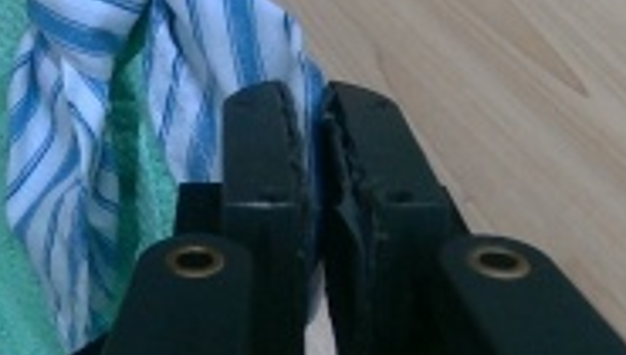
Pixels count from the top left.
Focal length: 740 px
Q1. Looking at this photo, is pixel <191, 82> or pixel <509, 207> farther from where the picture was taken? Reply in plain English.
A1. Pixel <509, 207> is the farther one.

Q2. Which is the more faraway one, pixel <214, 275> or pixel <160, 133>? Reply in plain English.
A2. Pixel <160, 133> sits farther back.

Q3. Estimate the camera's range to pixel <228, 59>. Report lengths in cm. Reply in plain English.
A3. 9.3 cm.

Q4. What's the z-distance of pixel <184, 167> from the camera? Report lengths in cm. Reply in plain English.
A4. I'd estimate 9.6 cm.

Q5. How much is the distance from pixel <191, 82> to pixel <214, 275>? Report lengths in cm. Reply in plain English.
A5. Roughly 3.6 cm.

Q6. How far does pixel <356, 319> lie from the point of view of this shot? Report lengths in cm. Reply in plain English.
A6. It's roughly 8.1 cm from the lens.

